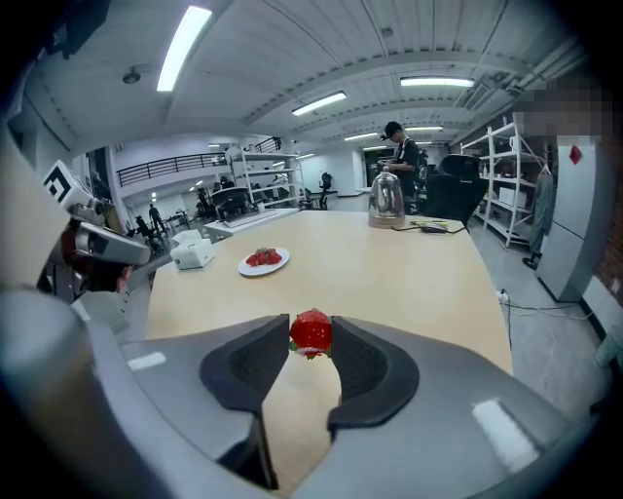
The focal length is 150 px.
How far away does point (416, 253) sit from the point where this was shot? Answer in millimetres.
About 341mm from the camera.

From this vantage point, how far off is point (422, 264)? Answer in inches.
Depth: 11.7in.

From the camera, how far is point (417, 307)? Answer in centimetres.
That's 19.9cm.

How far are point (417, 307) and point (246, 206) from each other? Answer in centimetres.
132.9cm

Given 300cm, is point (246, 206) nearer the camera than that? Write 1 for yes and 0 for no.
1

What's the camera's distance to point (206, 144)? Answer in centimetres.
I'd say 488.5cm.

